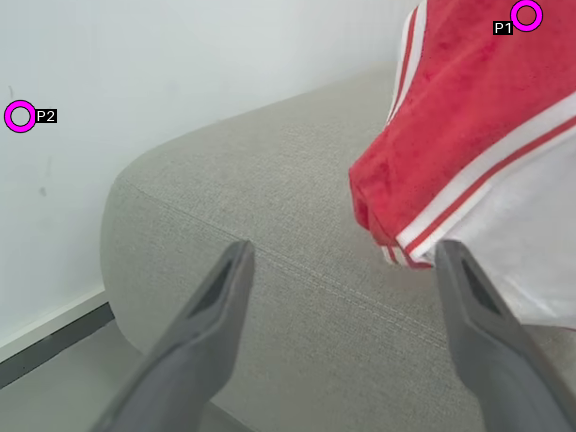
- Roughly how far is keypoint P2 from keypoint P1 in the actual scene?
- 56.5 cm
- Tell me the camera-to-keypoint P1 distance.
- 20.5 cm
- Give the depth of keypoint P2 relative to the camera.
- 57.6 cm
